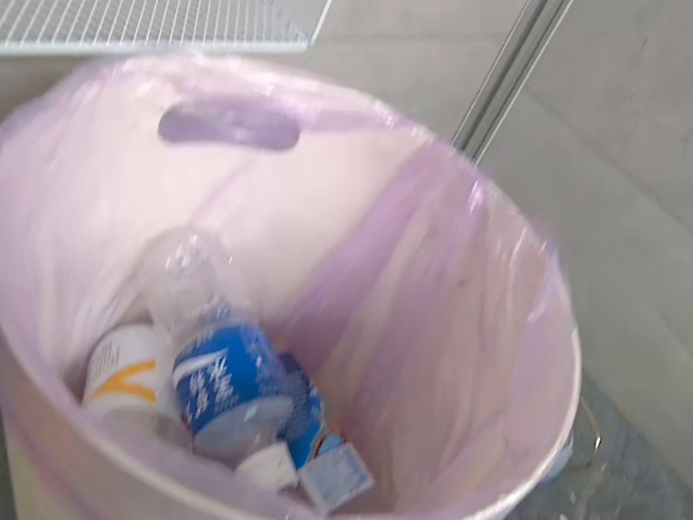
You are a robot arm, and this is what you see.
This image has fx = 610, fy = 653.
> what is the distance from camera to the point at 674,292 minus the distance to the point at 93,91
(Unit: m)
0.438
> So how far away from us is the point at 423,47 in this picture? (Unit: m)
0.686
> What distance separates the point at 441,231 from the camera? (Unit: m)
0.374
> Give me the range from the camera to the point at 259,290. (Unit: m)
0.450
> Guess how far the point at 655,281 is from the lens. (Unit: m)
0.740
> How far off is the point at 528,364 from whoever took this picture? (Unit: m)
0.279
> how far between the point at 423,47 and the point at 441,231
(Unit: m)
0.373
